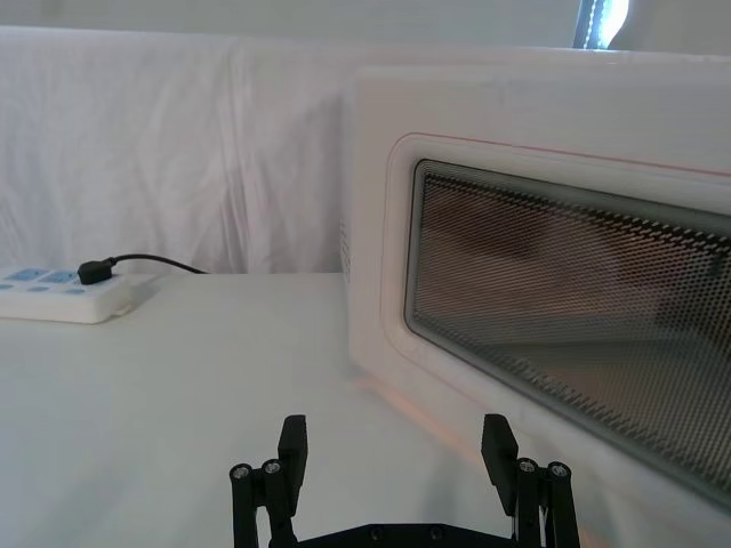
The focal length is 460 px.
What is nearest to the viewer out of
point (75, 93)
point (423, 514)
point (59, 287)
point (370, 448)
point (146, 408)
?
point (423, 514)

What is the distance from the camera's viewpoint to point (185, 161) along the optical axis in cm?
63.2

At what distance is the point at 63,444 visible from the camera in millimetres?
320

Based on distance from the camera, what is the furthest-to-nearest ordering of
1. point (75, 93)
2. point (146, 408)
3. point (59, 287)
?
point (75, 93) > point (59, 287) > point (146, 408)

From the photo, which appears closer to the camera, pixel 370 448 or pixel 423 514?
pixel 423 514

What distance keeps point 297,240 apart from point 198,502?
18.10 inches

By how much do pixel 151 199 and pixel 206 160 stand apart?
9.9cm

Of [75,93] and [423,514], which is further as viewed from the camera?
[75,93]

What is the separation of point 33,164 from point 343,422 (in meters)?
0.576

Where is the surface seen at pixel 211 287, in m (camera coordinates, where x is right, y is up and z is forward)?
(-0.204, -0.019, 0.586)

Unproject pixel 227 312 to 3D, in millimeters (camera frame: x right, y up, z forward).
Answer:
(-163, -46, 521)

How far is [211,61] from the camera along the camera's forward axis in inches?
23.25

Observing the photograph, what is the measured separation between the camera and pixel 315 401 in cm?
37.4

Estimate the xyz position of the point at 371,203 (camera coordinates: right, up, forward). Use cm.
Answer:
(0.2, 5.2, 34.0)

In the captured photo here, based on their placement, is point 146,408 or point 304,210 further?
point 304,210

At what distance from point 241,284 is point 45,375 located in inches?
9.51

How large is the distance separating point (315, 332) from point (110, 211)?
15.28 inches

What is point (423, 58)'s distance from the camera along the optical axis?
61.5 centimetres

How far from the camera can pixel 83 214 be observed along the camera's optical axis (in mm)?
644

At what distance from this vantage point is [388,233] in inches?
13.64

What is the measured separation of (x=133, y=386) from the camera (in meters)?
0.385

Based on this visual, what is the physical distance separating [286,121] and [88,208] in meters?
0.310

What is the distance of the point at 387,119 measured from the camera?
1.032ft
